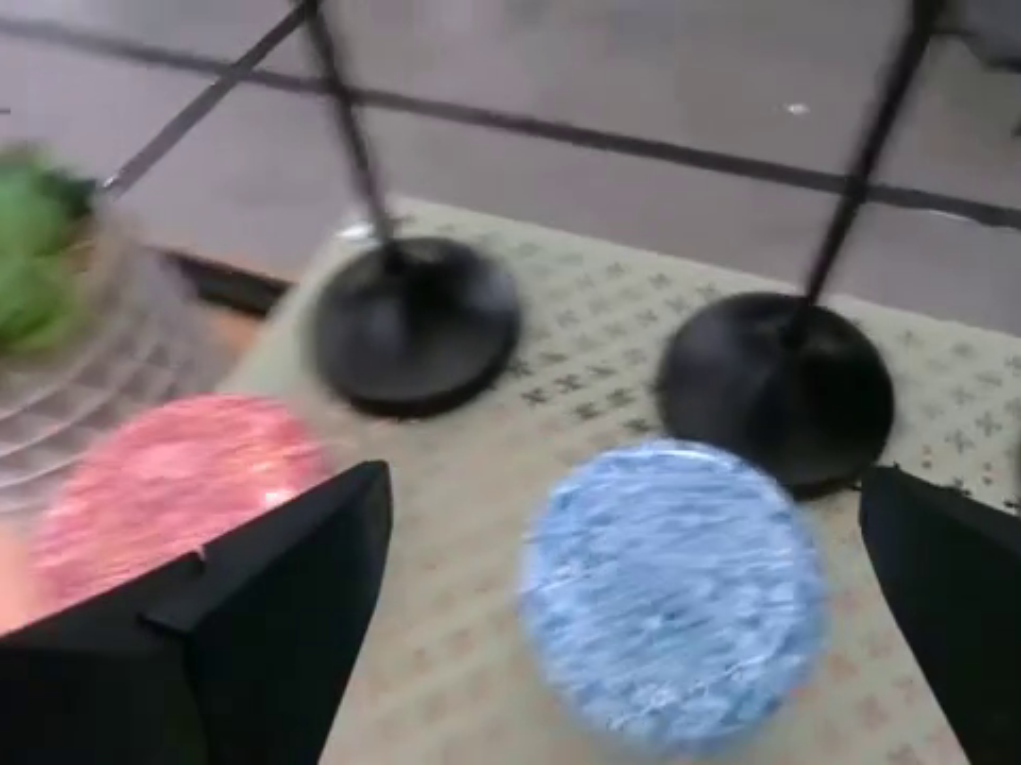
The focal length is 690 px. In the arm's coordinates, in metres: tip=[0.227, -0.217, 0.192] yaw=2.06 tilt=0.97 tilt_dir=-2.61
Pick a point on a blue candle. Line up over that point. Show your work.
Blue candle: pixel (677, 585)
Going straight down, the gripper lands at: (631, 576)
Error right in the picture: about 0.009 m
Error up in the picture: about -0.002 m
Picture right, in the arm's axes = (cos(yaw), sin(yaw)) = (cos(2.06), sin(2.06)) = (-0.470, 0.883)
Picture up, in the arm's axes = (-sin(yaw), cos(yaw)) = (-0.883, -0.470)
Move = error right * picture right + error up * picture up = 0.009 * (-0.470, 0.883) + (-0.002) * (-0.883, -0.470) = (-0.002, 0.009) m
New position = tip + move = (0.227, -0.217) + (-0.002, 0.009) = (0.225, -0.208) m
Length of the move = sqrt((-0.002)^2 + 0.009^2) = 0.009 m
Lined up before the move (within 0.02 m)? 0.009 < 0.02, so yes
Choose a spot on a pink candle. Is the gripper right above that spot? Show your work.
Pink candle: pixel (169, 500)
Going straight down, the gripper lands at: (631, 576)
Error right in the picture: about -0.100 m
Error up in the picture: about 0.016 m
Picture right, in the arm's axes = (cos(yaw), sin(yaw)) = (cos(2.06), sin(2.06)) = (-0.470, 0.883)
Picture up, in the arm's axes = (-sin(yaw), cos(yaw)) = (-0.883, -0.470)
Move = error right * picture right + error up * picture up = -0.100 * (-0.470, 0.883) + 0.016 * (-0.883, -0.470) = (0.033, -0.096) m
New position = tip + move = (0.227, -0.217) + (0.033, -0.096) = (0.260, -0.313) m
Length of the move = sqrt(0.033^2 + (-0.096)^2) = 0.102 m
Lined up (within 0.02 m)? 0.102 >= 0.02, so no
